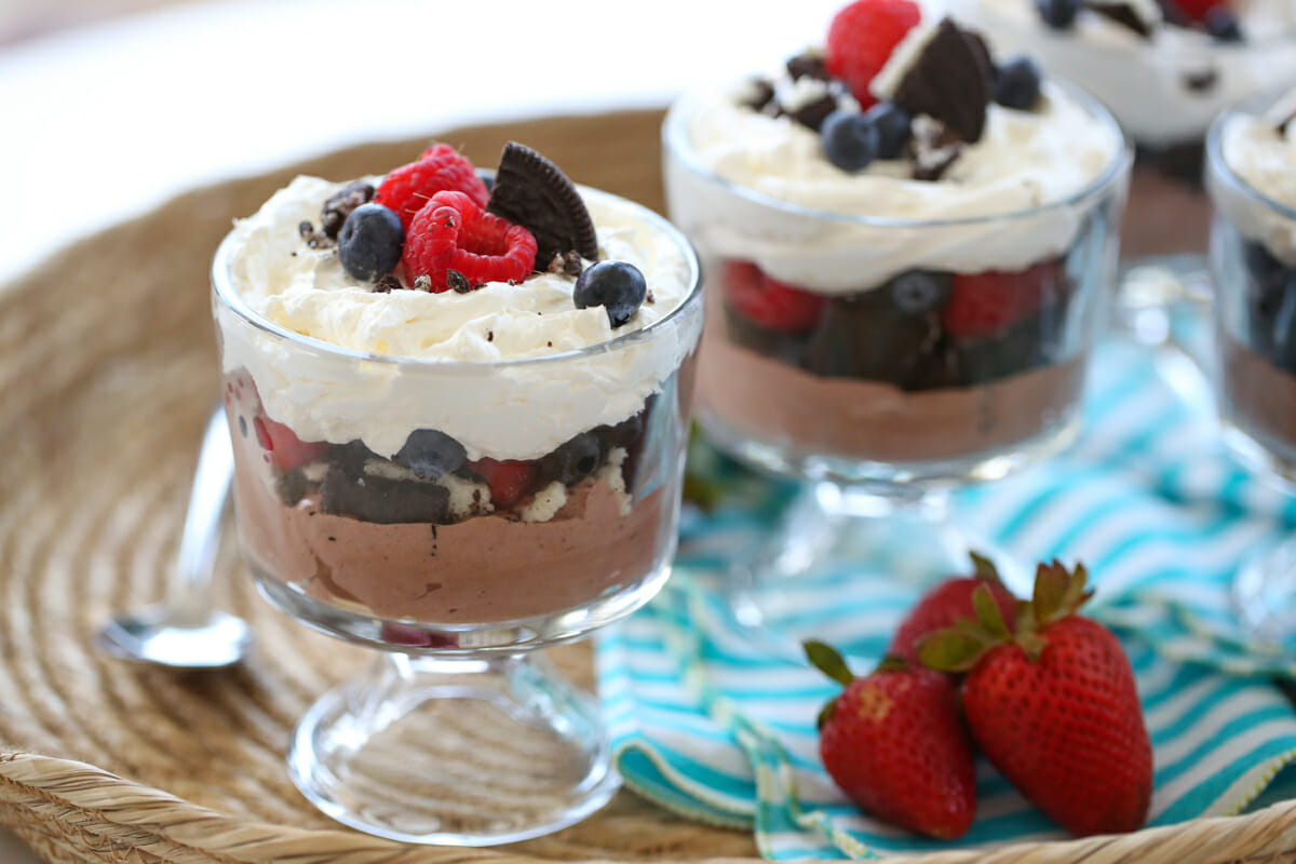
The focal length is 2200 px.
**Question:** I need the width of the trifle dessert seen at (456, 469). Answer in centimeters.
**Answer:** 7.8 cm

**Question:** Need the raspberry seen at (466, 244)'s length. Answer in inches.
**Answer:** 0.9 in

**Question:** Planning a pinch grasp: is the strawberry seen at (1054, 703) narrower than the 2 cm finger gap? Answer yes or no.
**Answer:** no

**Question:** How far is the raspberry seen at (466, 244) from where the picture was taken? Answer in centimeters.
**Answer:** 39.7 cm

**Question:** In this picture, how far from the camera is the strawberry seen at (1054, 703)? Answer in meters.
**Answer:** 0.405 m

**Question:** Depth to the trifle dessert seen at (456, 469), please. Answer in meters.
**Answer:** 0.374 m

